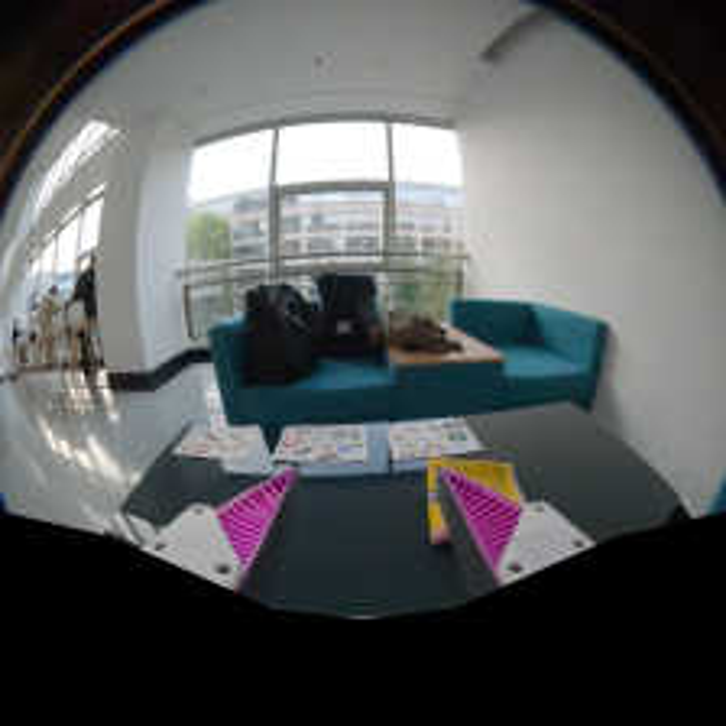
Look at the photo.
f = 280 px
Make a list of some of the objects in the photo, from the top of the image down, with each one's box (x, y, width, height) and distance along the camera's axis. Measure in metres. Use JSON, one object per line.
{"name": "black backpack", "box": [318, 272, 58, 85], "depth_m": 1.403}
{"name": "black backpack", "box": [243, 282, 78, 104], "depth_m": 1.020}
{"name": "teal sofa", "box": [447, 298, 159, 114], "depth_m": 1.382}
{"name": "brown bag", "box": [369, 311, 94, 42], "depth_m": 1.115}
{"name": "teal sofa", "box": [211, 314, 291, 114], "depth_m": 1.038}
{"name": "white sticker sheet", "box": [389, 418, 94, 42], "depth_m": 0.657}
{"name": "white sticker sheet", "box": [272, 425, 97, 38], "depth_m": 0.649}
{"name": "white sticker sheet", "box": [172, 425, 87, 35], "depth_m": 0.631}
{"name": "yellow packet", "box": [428, 457, 97, 87], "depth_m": 0.470}

